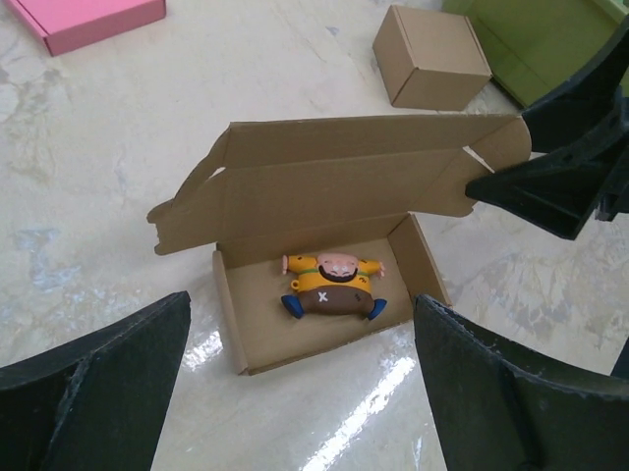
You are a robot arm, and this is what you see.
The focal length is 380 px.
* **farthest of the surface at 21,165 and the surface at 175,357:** the surface at 21,165
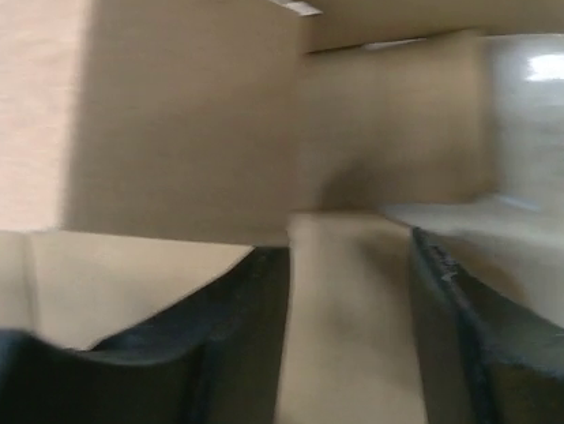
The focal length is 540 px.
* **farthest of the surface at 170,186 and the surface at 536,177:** the surface at 536,177
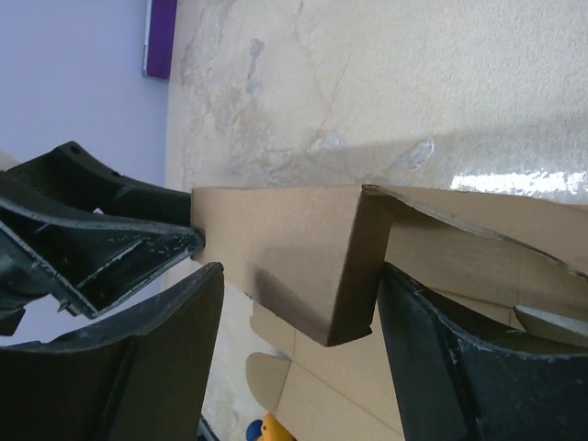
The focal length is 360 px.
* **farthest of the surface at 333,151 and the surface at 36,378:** the surface at 333,151
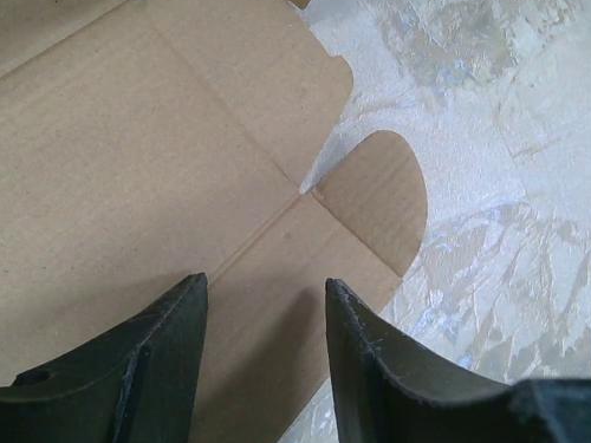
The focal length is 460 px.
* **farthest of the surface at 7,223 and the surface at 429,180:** the surface at 429,180
